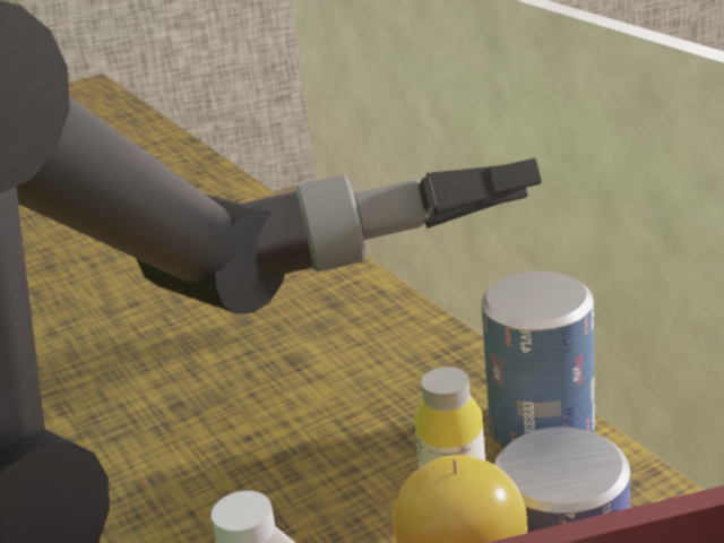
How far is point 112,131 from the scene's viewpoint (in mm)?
626

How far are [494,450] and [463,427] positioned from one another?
9.2cm

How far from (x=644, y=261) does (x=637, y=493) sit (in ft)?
1.723

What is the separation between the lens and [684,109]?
3.681 ft

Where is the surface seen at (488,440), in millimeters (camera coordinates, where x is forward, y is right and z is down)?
(831, 89, 120)

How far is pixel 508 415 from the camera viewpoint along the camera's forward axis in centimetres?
79.8

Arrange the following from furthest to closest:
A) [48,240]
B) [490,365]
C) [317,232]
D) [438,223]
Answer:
[48,240]
[438,223]
[317,232]
[490,365]

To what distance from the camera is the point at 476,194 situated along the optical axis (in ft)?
2.835

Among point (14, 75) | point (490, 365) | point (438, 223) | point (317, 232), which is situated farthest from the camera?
point (438, 223)

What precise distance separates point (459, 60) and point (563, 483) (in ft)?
2.658

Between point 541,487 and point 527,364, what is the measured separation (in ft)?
0.274

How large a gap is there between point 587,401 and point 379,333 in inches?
8.94

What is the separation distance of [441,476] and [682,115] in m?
0.579

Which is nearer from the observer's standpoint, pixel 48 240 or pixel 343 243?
pixel 343 243

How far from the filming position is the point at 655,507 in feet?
1.883

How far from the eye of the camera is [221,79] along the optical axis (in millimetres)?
2794

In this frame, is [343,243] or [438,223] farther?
[438,223]

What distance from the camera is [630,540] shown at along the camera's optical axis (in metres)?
0.568

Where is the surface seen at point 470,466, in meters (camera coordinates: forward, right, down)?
(0.692, 0.064, 0.115)

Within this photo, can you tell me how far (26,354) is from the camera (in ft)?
1.729

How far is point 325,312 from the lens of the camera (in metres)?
1.013

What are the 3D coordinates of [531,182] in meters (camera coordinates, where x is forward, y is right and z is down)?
(0.866, 0.125, -0.065)
